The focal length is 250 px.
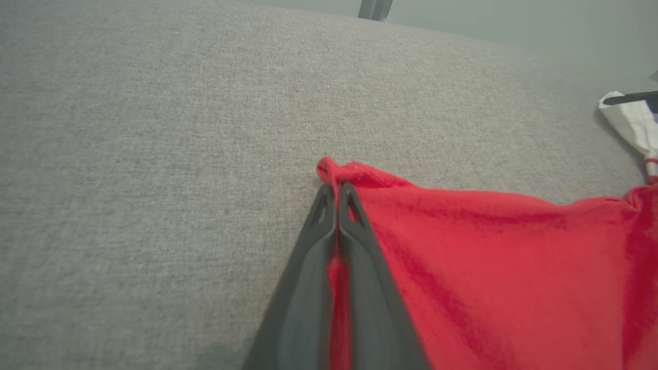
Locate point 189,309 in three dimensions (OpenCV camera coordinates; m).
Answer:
(-0.046, 0.044, 0.081)

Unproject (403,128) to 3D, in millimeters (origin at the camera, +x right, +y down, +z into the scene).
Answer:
(44, -28, 147)

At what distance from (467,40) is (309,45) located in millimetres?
186

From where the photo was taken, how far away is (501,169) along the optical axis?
0.143m

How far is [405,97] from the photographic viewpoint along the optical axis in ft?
0.540

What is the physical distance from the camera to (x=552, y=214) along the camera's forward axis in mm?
129

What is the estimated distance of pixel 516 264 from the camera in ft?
0.356

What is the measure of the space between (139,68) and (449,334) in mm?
198

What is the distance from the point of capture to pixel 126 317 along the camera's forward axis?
0.076 m

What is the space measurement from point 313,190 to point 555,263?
0.117m

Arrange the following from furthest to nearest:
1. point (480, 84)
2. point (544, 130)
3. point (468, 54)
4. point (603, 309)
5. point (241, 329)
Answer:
point (468, 54), point (480, 84), point (544, 130), point (603, 309), point (241, 329)

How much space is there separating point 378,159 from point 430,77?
99 millimetres

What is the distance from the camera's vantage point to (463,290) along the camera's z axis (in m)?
0.097

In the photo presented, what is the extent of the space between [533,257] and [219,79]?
185 millimetres

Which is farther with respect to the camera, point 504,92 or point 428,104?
point 504,92

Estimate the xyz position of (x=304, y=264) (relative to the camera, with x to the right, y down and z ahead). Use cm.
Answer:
(-0.6, 2.3, 6.6)

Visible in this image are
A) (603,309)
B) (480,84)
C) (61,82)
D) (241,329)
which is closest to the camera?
(241,329)

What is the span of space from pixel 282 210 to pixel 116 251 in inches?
2.37

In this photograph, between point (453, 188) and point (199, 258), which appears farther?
point (453, 188)

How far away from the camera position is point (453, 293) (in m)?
0.096

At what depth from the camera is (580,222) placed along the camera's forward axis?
0.129 meters

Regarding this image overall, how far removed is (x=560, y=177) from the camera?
0.150 meters

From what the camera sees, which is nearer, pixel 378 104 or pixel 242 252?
pixel 242 252
